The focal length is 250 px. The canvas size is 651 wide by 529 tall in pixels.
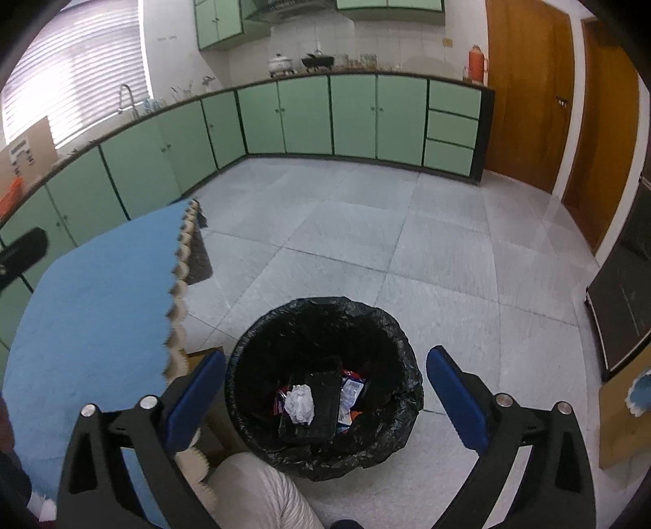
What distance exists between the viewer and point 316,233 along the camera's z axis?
1.230 meters

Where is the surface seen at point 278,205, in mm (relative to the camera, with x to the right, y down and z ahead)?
(-296, -443, 1475)

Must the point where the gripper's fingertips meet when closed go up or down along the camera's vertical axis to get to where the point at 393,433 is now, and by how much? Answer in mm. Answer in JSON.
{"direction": "down", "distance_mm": 207}

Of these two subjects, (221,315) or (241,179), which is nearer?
(221,315)

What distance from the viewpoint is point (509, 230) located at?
1.180 metres

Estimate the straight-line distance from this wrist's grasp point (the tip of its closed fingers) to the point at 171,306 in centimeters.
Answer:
22.0

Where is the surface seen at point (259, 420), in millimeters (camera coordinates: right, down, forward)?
(-131, 282, 421)

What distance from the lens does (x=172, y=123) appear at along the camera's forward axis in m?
1.339

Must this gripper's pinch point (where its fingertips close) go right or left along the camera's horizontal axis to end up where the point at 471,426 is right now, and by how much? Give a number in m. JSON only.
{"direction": "right", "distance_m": 0.052}

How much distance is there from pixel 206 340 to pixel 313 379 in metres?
0.474

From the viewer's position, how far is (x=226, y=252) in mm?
1188

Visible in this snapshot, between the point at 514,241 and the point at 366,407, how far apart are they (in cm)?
125.0

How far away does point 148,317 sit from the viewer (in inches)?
9.60

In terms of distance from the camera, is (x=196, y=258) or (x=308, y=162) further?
(x=308, y=162)

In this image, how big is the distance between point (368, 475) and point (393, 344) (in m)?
0.395

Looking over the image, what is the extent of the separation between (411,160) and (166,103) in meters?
2.310

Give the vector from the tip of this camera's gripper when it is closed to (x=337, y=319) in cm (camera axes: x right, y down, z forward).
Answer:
(2.2, 5.1, 38.9)

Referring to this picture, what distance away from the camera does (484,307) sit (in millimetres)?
839

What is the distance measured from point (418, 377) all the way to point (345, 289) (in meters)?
0.591

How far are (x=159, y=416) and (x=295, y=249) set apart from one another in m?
1.108

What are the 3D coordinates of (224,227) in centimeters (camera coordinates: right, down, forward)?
(-59.2, -29.2, 135.7)

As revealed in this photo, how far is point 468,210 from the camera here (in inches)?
52.60

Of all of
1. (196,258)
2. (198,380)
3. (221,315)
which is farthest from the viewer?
(221,315)

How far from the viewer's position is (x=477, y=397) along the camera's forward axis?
0.072 metres

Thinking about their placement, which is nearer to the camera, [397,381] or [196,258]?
[397,381]

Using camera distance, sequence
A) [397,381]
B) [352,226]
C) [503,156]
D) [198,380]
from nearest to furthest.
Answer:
[198,380] → [397,381] → [352,226] → [503,156]

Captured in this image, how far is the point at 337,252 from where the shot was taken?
111.2cm
